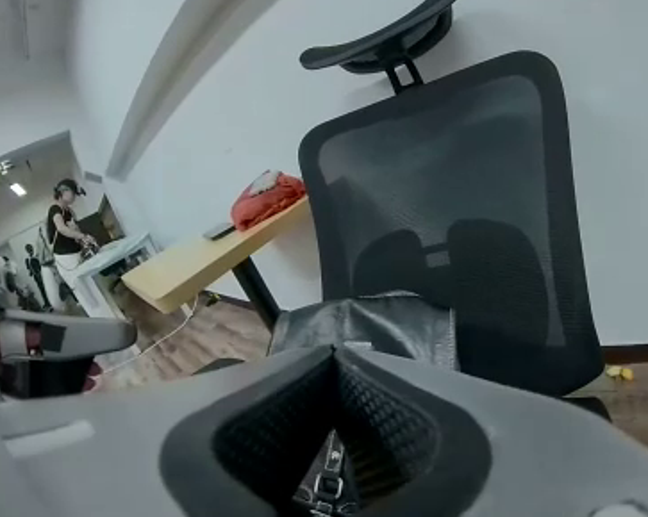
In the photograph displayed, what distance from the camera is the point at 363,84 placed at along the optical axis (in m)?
0.591

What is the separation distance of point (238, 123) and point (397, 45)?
0.733 metres

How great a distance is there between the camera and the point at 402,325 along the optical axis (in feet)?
0.924

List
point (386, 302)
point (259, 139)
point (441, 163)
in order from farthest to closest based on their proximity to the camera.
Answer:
1. point (259, 139)
2. point (441, 163)
3. point (386, 302)

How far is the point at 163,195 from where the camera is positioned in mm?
1789

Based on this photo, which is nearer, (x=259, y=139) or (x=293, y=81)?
(x=293, y=81)

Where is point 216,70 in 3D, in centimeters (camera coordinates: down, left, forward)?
(-71.4, 42.5, 85.2)

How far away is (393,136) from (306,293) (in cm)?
93.4

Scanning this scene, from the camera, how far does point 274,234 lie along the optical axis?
1.941 ft

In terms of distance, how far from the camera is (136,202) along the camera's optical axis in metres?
2.362

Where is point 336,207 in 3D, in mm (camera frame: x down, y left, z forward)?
(-104, -25, 542)

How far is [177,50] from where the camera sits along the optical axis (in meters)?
0.843

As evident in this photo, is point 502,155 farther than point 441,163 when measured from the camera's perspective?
No

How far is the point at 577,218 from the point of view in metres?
0.282

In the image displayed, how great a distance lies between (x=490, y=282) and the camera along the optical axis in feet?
1.205

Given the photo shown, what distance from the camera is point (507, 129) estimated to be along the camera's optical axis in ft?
1.129

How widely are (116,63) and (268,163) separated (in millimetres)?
1183

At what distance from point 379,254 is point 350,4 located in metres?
0.604

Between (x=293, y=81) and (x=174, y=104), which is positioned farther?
(x=174, y=104)

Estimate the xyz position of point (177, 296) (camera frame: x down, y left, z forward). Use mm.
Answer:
(71, 253, 440)

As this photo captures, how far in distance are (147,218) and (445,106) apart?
9.024 feet

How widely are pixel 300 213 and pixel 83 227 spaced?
3.978 metres

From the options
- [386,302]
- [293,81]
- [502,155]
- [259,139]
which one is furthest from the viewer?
[259,139]
